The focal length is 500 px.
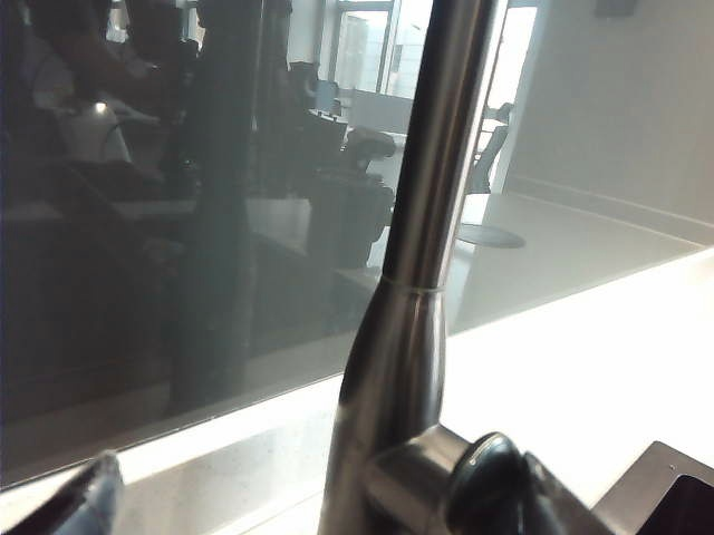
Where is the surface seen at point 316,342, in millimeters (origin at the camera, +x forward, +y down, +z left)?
(277, 41, 28)

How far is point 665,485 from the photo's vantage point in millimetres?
316

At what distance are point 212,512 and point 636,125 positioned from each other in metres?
0.48

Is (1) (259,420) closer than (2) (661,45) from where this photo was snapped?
Yes

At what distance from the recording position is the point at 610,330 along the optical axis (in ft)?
1.82

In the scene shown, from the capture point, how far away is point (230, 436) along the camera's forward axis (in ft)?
0.75

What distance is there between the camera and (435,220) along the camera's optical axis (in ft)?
0.55

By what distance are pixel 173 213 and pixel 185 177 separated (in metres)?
0.01

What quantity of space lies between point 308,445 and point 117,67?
0.627 ft

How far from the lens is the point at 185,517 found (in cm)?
22.0

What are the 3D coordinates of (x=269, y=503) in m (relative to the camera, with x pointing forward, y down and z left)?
(0.250, 0.115, 0.048)

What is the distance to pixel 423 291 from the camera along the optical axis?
0.18 m

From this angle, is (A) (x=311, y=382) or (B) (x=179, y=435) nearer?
(B) (x=179, y=435)

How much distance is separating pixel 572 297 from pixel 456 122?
38.3 cm

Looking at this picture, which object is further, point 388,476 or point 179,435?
point 179,435

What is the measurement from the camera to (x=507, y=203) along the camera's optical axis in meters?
0.37

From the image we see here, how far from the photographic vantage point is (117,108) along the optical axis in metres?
0.18

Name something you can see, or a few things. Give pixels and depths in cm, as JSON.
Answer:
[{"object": "pipe", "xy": [430, 202], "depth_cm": 16.6}]
